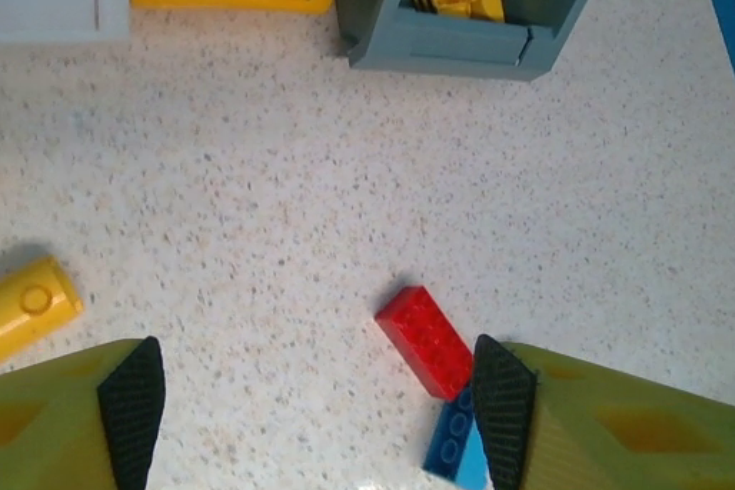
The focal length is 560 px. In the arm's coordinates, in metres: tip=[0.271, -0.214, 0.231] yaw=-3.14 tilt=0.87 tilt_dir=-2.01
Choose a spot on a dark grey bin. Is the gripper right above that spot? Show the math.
Dark grey bin: pixel (441, 52)
Where the gripper would land: (129, 340)
Gap right in the image ~ 0.165 m
Gap up in the image ~ 0.175 m
Image right, in the arm's axes = (cos(yaw), sin(yaw)) = (cos(-3.14), sin(-3.14)) = (-1.000, -0.002)
Image up, in the arm's axes = (-sin(yaw), cos(yaw)) = (0.002, -1.000)
Move = gap right * image right + gap up * image up = 0.165 * (-1.000, -0.002) + 0.175 * (0.002, -1.000) = (-0.165, -0.175) m
Goal = tip + move = (0.271, -0.214) + (-0.165, -0.175) = (0.106, -0.389) m
Distance to move = sqrt((-0.165)**2 + (-0.175)**2) = 0.241 m
Lined up (within 0.02 m)? 0.241 >= 0.02, so no
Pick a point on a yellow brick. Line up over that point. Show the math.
Yellow brick: pixel (15, 313)
Where the gripper would land: (129, 340)
Gap right in the image ~ -0.053 m
Gap up in the image ~ 0.012 m
Image right, in the arm's axes = (cos(yaw), sin(yaw)) = (cos(-3.14), sin(-3.14)) = (-1.000, -0.002)
Image up, in the arm's axes = (-sin(yaw), cos(yaw)) = (0.002, -1.000)
Move = gap right * image right + gap up * image up = -0.053 * (-1.000, -0.002) + 0.012 * (0.002, -1.000) = (0.053, -0.012) m
Goal = tip + move = (0.271, -0.214) + (0.053, -0.012) = (0.324, -0.226) m
Distance to move = sqrt(0.053**2 + (-0.012)**2) = 0.054 m
Lined up before the move (within 0.02 m)? 0.054 >= 0.02, so no
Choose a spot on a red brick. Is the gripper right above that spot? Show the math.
Red brick: pixel (426, 340)
Where the gripper would land: (129, 340)
Gap right in the image ~ 0.167 m
Gap up in the image ~ 0.001 m
Image right, in the arm's axes = (cos(yaw), sin(yaw)) = (cos(-3.14), sin(-3.14)) = (-1.000, -0.002)
Image up, in the arm's axes = (-sin(yaw), cos(yaw)) = (0.002, -1.000)
Move = gap right * image right + gap up * image up = 0.167 * (-1.000, -0.002) + 0.001 * (0.002, -1.000) = (-0.167, -0.001) m
Goal = tip + move = (0.271, -0.214) + (-0.167, -0.001) = (0.104, -0.215) m
Distance to move = sqrt((-0.167)**2 + (-0.001)**2) = 0.167 m
Lined up (within 0.02 m)? 0.167 >= 0.02, so no
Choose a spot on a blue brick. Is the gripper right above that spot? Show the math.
Blue brick: pixel (458, 445)
Where the gripper would land: (129, 340)
Gap right in the image ~ 0.188 m
Gap up in the image ~ -0.058 m
Image right, in the arm's axes = (cos(yaw), sin(yaw)) = (cos(-3.14), sin(-3.14)) = (-1.000, -0.002)
Image up, in the arm's axes = (-sin(yaw), cos(yaw)) = (0.002, -1.000)
Move = gap right * image right + gap up * image up = 0.188 * (-1.000, -0.002) + (-0.058) * (0.002, -1.000) = (-0.188, 0.058) m
Goal = tip + move = (0.271, -0.214) + (-0.188, 0.058) = (0.083, -0.156) m
Distance to move = sqrt((-0.188)**2 + 0.058**2) = 0.197 m
Lined up (within 0.02 m)? 0.197 >= 0.02, so no
